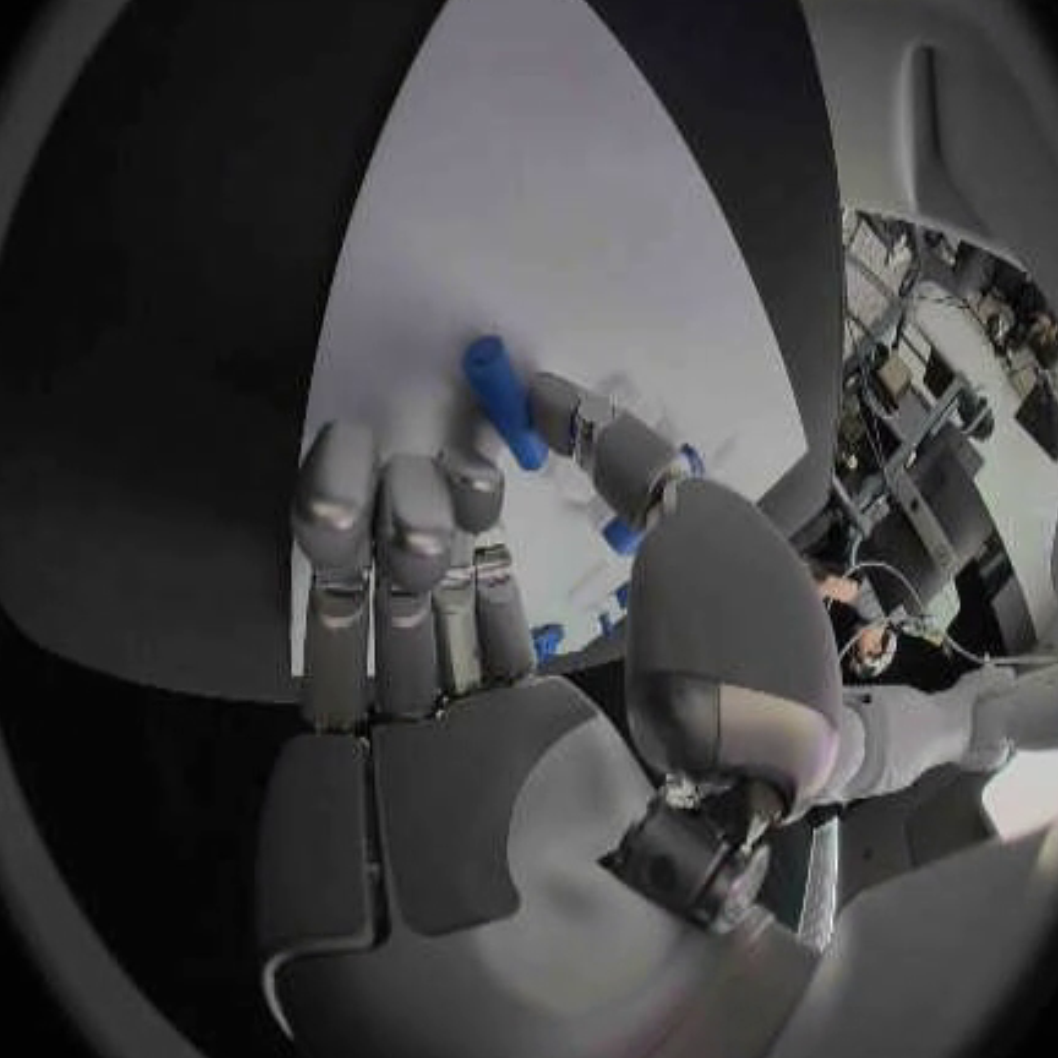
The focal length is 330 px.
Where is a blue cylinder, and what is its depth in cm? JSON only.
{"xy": [488, 371], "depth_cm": 9.8}
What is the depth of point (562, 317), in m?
0.109
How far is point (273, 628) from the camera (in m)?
0.187
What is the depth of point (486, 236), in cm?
8.3
